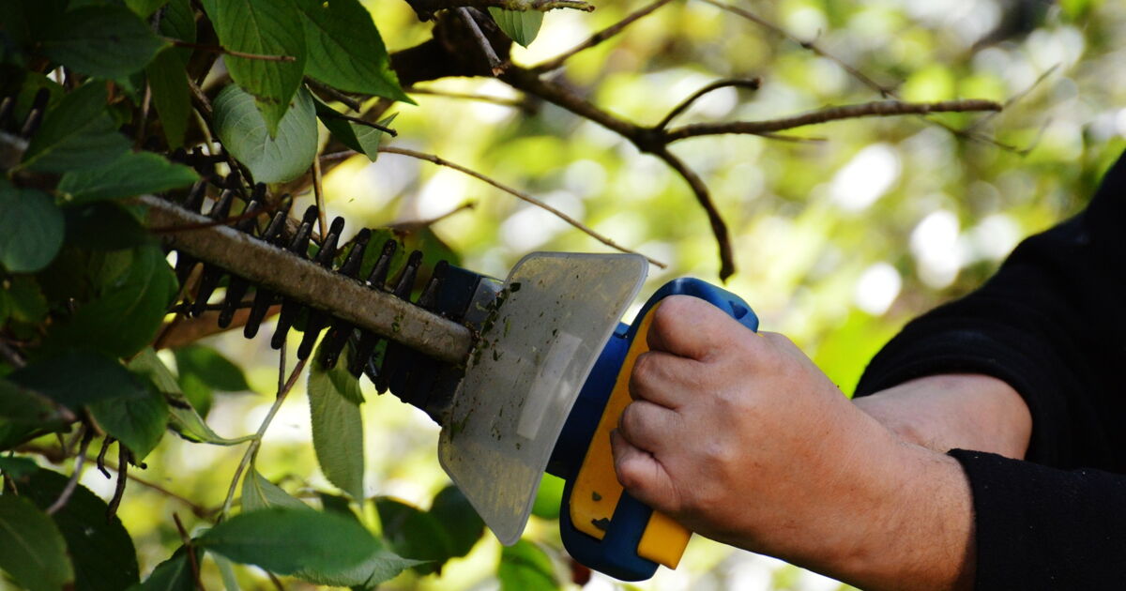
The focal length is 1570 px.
what is distance of the blue handle grip to the camera
In inches, please. Answer: 29.4
How wide is the blue handle grip where the fingers would close on it, in inches? Answer: 2.2
Tell me the width of the metal blade bar in the real world. In inches, please. Answer: 0.7
longest dimension the blue handle grip
In inches, please. Answer: 5.5
